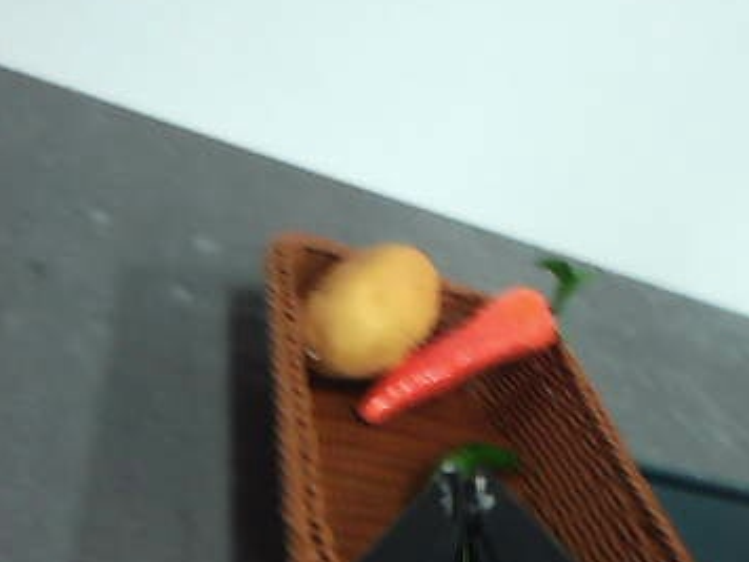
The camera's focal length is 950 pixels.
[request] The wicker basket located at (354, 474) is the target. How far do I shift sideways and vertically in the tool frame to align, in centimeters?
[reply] Go 5.4 cm to the left and 16.6 cm down.
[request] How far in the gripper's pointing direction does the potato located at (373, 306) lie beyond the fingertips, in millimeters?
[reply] Something like 340 mm.
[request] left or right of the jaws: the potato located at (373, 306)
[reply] Looks like left.
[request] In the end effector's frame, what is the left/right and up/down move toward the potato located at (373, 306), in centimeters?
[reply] In gripper coordinates, pointing the fingers straight at the potato located at (373, 306) calls for a shift of 4.7 cm to the left and 9.7 cm down.
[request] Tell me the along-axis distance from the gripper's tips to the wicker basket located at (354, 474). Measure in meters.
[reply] Looks like 0.292 m.
